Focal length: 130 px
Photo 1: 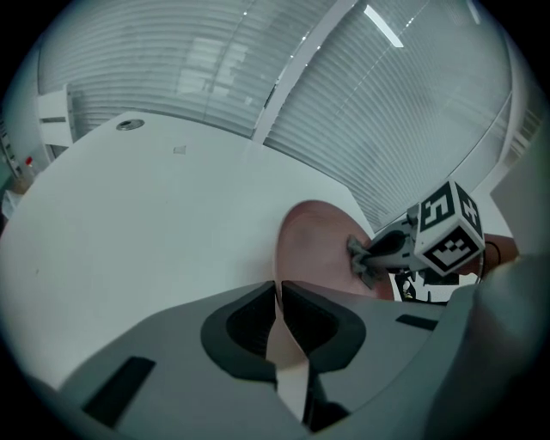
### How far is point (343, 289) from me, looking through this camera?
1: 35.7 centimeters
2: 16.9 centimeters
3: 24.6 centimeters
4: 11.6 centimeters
2

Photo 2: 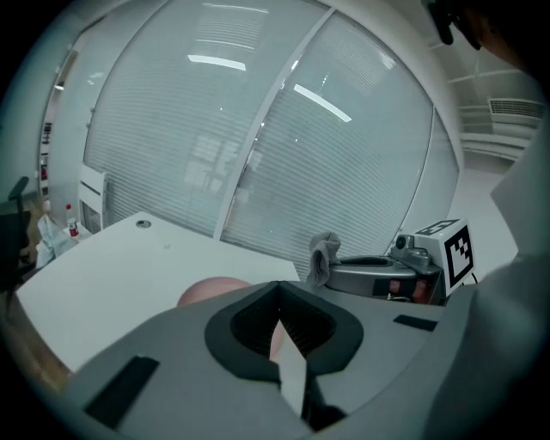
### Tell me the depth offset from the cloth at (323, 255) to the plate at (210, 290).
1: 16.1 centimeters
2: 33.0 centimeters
1

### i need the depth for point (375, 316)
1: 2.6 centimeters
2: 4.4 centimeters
2

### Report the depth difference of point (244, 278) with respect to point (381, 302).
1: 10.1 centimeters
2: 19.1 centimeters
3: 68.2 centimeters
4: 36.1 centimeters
4

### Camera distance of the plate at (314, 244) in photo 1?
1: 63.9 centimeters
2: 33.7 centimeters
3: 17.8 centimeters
3

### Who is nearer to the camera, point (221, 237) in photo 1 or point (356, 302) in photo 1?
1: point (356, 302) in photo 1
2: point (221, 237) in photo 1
1

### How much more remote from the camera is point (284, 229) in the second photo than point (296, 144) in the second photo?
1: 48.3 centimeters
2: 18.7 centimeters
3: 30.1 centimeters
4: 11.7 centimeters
4

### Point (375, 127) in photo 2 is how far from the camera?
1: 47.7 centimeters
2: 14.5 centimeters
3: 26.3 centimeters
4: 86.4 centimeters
1

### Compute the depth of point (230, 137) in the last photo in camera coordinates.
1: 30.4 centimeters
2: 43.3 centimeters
2

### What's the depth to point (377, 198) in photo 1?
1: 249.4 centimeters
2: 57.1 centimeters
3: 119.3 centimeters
2

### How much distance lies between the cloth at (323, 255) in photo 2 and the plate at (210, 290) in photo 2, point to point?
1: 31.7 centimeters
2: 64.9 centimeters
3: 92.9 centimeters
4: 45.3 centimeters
1

